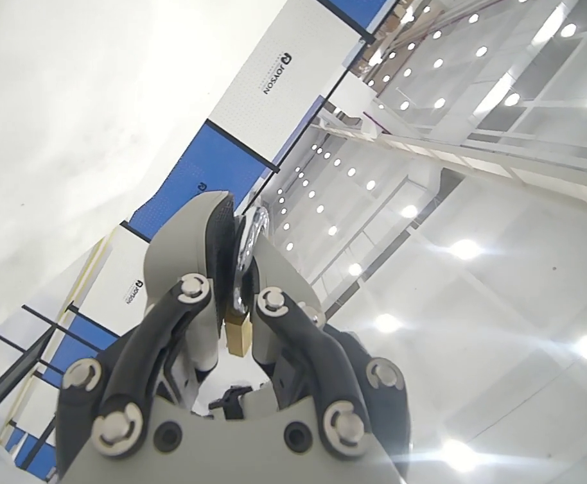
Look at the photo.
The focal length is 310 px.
Would you say the spot at (505, 244) sits under 6 m away from the camera?

no

What distance is the spot at (461, 447) from the camera at? In meters, please. Answer in a sentence.

The distance from the camera to the spot at (461, 447) is 6.81 m.

Distance of the spot at (288, 60) from camera < 6 m?

yes

